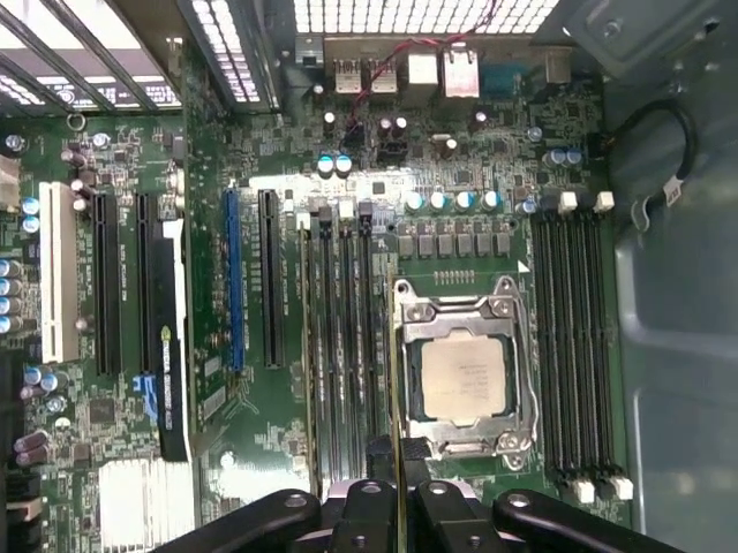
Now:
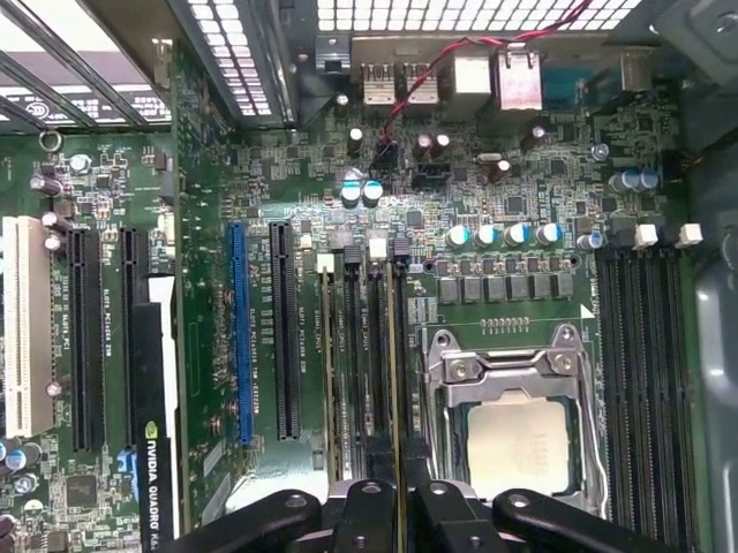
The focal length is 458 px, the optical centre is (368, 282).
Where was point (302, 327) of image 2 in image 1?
[285, 277]
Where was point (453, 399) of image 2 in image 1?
[410, 335]
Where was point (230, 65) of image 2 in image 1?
[226, 59]
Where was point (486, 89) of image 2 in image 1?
[434, 80]
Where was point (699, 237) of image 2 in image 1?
[611, 203]
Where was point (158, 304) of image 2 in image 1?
[171, 239]
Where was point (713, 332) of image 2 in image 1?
[627, 283]
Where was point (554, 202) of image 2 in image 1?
[496, 175]
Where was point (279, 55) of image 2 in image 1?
[265, 53]
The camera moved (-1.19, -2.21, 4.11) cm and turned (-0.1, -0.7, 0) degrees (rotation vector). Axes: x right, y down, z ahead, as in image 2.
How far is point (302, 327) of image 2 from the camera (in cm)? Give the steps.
In image 1: (285, 277)
Lens distortion: small
Without the rotation = (285, 277) rotated by (0.1, 0.7, 0) degrees = (291, 276)
Parallax in y = 276 - 327 = -51 px
Pixels from centre = 276 - 282 = -6 px
Depth = (focal length * move down - pixels from centre * move ahead) / parallax = (458 * (-2.21) - (-6) * 4.11) / (-51) = (-1012.18 - (-24.66)) / (-51) = -987.52 / (-51) = 19.4 cm
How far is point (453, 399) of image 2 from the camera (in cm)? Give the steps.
In image 1: (410, 335)
Lens distortion: small
Without the rotation = (410, 335) rotated by (0.1, 0.7, 0) degrees = (416, 334)
Parallax in y = 334 - 399 = -65 px
Pixels from centre = 334 - 282 = 52 px
Depth = (focal length * move down - pixels from centre * move ahead) / parallax = (458 * (-2.21) - 52 * 4.11) / (-65) = (-1012.18 - 213.72) / (-65) = -1225.9 / (-65) = 18.9 cm
